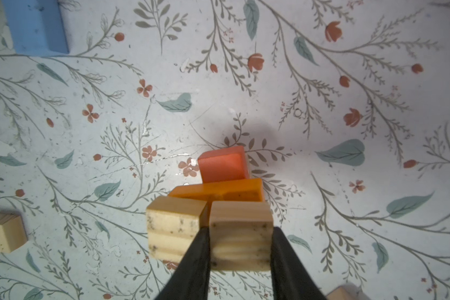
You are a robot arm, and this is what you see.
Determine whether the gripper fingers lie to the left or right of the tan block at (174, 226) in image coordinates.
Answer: Right
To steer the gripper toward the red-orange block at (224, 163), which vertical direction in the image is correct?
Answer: Up
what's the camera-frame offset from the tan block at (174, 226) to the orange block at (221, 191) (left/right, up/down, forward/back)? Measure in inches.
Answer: 0.9 inches right, 0.5 inches up and 0.5 inches forward
